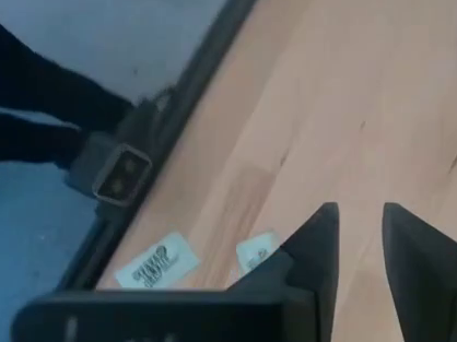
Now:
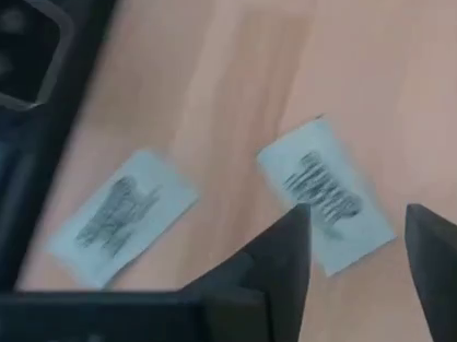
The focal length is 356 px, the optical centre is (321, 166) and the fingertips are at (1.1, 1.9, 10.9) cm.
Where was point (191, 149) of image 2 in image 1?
[201, 236]
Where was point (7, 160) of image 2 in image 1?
[101, 224]
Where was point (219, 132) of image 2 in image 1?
[217, 230]
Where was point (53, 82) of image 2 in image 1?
[135, 193]
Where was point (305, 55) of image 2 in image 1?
[270, 195]
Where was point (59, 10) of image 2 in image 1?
[148, 156]
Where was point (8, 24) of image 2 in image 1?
[127, 167]
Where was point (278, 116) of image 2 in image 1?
[250, 226]
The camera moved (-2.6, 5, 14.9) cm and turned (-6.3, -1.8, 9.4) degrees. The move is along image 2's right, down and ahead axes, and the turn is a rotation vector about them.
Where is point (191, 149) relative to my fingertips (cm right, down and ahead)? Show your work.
In image 1: (201, 236)
Lens distortion: small
With the camera's turn undone = (201, 236) rotated by (6.3, 1.8, -9.4) degrees = (225, 213)
Shift in y = 213 - 149 = 64 px
Pixels from centre = 213 - 166 = 47 px
Depth = (focal length * move down - pixels from centre * move ahead) / shift = (356 * 5 - 47 * 14.9) / 64 = (1780 - 700.3) / 64 = 1079.7 / 64 = 16.9 cm
Right of the camera = (x - centre x) * depth / focal length = (191 - 321) * 16.9 / 356 = -6.2 cm
Down from the camera = (y - centre y) * depth / focal length = (149 - 166) * 16.9 / 356 = -0.8 cm
From the fingertips = (right, down, depth) - fingertips = (-6.2, -0.8, 16.9) - (1.1, 1.9, 10.9) = (-7.3, -2.7, 6.0) cm
Between the fingers? no
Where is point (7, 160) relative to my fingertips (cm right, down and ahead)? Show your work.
In image 1: (101, 224)
Lens distortion: small
With the camera's turn undone = (101, 224) rotated by (6.3, 1.8, -9.4) degrees = (128, 217)
Shift in x = 128 - 7 = 121 px
Pixels from centre = 128 - 321 = -193 px
Depth = (focal length * move right - pixels from centre * move ahead) / shift = (356 * (-2.6) - (-193) * 14.9) / 121 = (-925.6 - (-2875.7)) / 121 = 1950.1 / 121 = 16.1 cm
Right of the camera ≈ -14.4 cm
Down from the camera ≈ -0.3 cm
From the fingertips = (right, down, depth) - fingertips = (-14.4, -0.3, 16.1) - (1.1, 1.9, 10.9) = (-15.5, -2.2, 5.2) cm
Between the fingers? no
